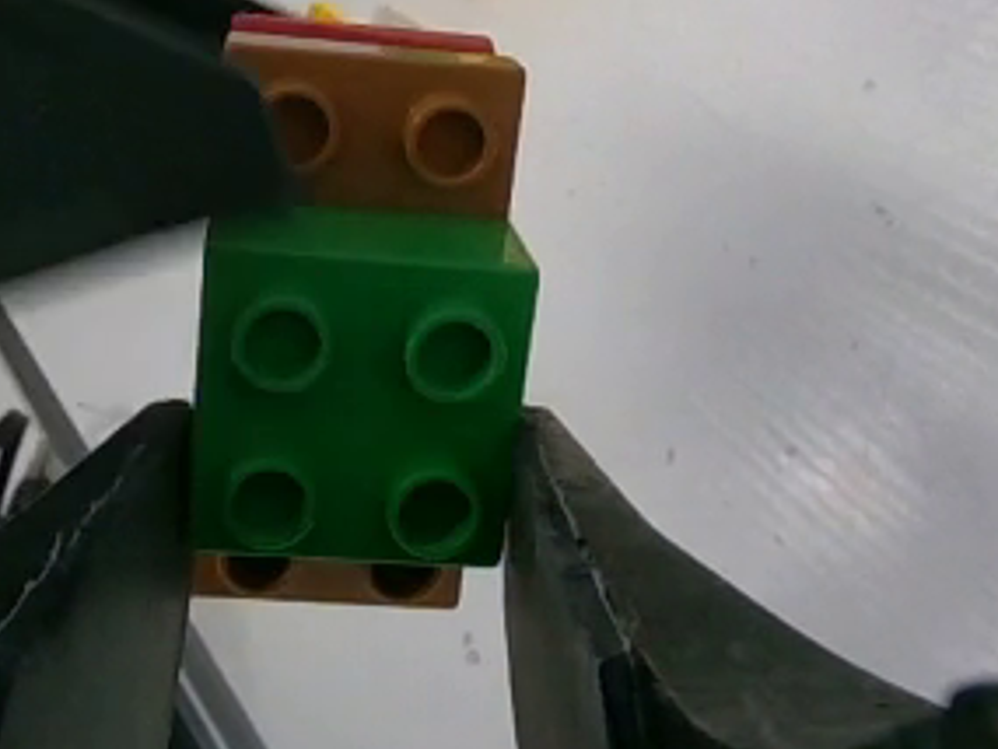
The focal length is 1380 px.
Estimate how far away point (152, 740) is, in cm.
11.8
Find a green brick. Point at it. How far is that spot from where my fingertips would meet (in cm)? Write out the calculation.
Where the fingertips would meet: at (350, 441), depth ≈ 14.9 cm
Green brick: at (365, 337), depth ≈ 13.2 cm
Forward = object depth − fingertip depth = 13.2 − 14.9 = -1.7 cm
Right of the fingertips ≈ 0.2 cm
Down from the fingertips ≈ -1.2 cm
Straight-line distance = √(forward² + right² + down²) = √((-1.7)² + 0.2² + (-1.2)²) = 2.1 cm
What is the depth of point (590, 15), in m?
0.382
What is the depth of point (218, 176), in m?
0.113
